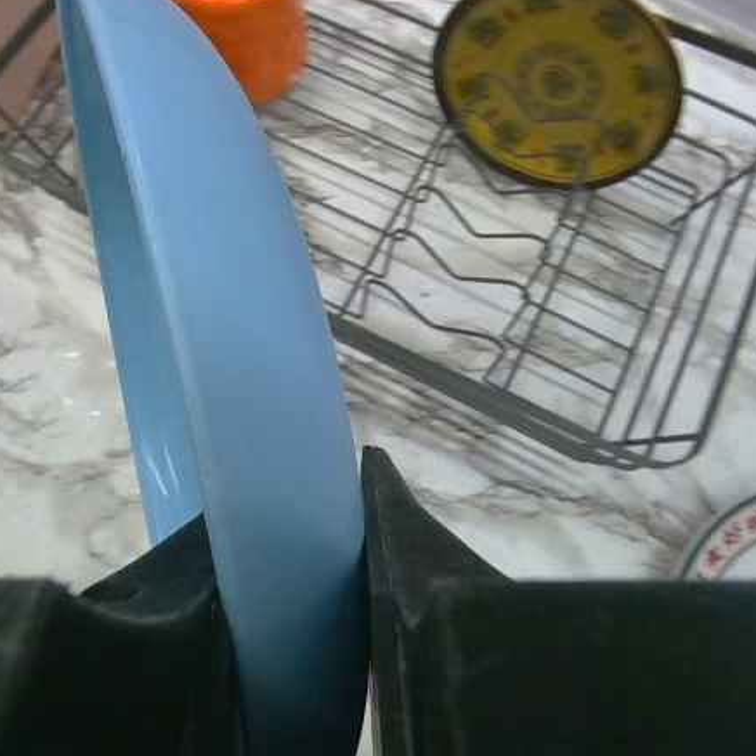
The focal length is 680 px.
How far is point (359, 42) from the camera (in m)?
0.504
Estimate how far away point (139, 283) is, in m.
0.208
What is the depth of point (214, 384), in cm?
7.5
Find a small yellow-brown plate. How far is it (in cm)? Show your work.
Position in the image: (555, 70)
Opposite edges: (434, 77), (680, 77)
Size in pixels = 680 - 434 = 246 px
True size ≈ 14.4 cm
Depth = focal length * true size / size in pixels = 680 * 14.4 / 246 = 39.8 cm
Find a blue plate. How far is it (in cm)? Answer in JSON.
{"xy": [224, 347], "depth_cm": 7.7}
